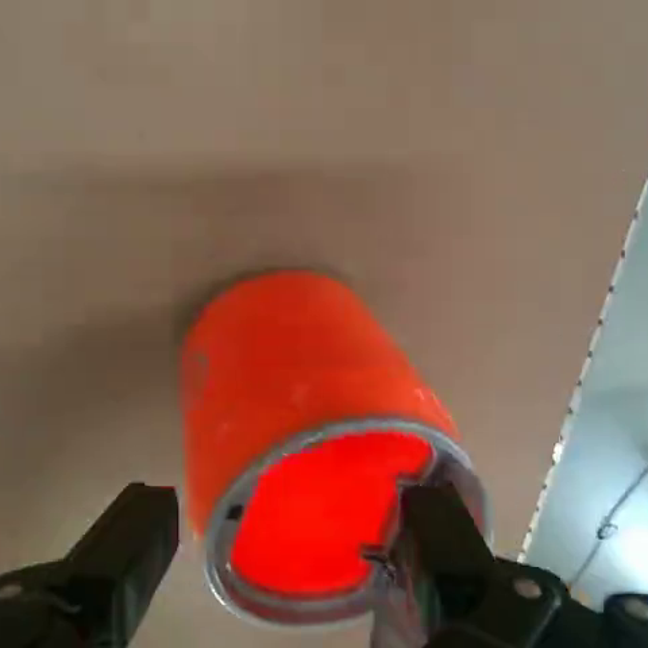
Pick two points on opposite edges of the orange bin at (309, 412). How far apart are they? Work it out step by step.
Real size: about 20.2 cm
Edges: (194, 326), (366, 547)
Size in pixels = sqrt((366 - 194)^2 + (547 - 326)^2) = 280 px
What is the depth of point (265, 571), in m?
0.33
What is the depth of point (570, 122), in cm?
44.4
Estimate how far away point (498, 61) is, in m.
0.41
